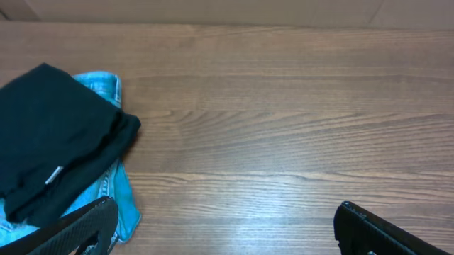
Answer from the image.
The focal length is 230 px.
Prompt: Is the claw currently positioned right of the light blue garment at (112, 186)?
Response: yes

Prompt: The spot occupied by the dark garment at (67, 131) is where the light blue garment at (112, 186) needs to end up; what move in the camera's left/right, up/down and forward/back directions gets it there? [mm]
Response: left by 64 mm / up by 82 mm / back by 5 mm

